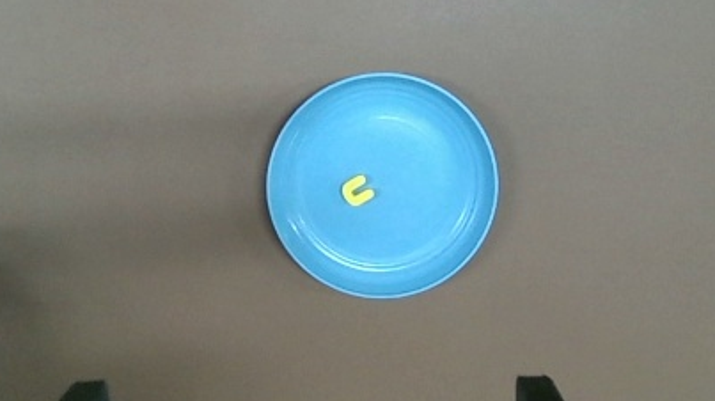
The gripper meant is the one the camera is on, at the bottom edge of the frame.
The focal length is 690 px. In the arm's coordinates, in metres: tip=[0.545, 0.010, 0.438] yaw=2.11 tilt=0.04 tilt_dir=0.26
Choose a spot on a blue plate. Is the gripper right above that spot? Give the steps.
Blue plate: pixel (382, 180)
Where the gripper would land: (349, 126)
Offset right in the picture ≈ 0.028 m
Offset up in the picture ≈ -0.047 m
Picture right, in the arm's axes = (cos(yaw), sin(yaw)) = (cos(2.11), sin(2.11)) = (-0.513, 0.858)
Picture up, in the arm's axes = (-sin(yaw), cos(yaw)) = (-0.858, -0.513)
Move = offset right * picture right + offset up * picture up = 0.028 * (-0.513, 0.858) + (-0.047) * (-0.858, -0.513) = (0.026, 0.048) m
New position = tip + move = (0.545, 0.010) + (0.026, 0.048) = (0.571, 0.058) m
Length of the move = sqrt(0.026^2 + 0.048^2) = 0.055 m
Lined up (within 0.02 m)? 0.055 >= 0.02, so no
